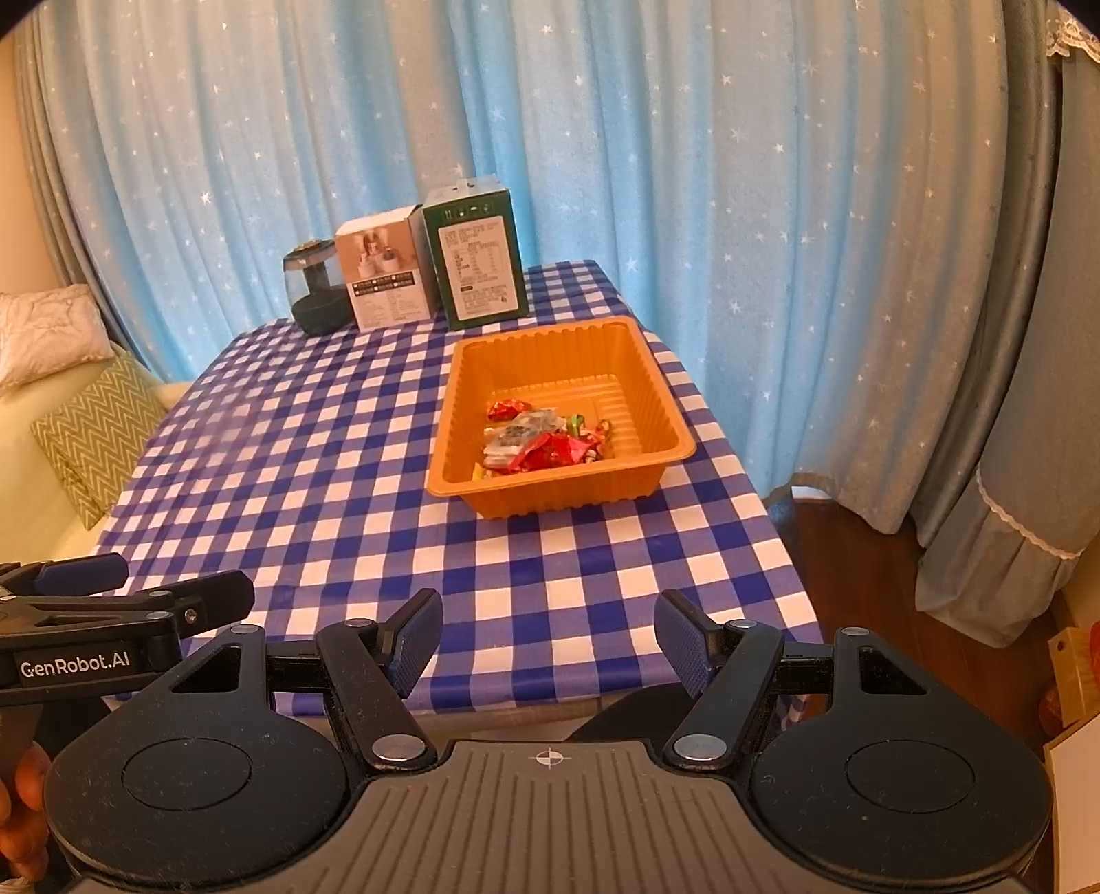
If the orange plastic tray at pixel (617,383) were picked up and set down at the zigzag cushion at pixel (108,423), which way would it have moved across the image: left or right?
left
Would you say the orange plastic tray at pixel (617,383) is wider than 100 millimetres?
yes
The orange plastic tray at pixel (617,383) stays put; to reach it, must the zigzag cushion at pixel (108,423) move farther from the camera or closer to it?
closer
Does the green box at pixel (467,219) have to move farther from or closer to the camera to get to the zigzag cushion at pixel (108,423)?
farther
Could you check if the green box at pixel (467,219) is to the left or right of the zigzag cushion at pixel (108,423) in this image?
right
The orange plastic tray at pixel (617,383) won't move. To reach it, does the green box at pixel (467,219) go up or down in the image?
down
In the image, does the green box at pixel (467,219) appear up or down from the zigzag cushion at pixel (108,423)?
up
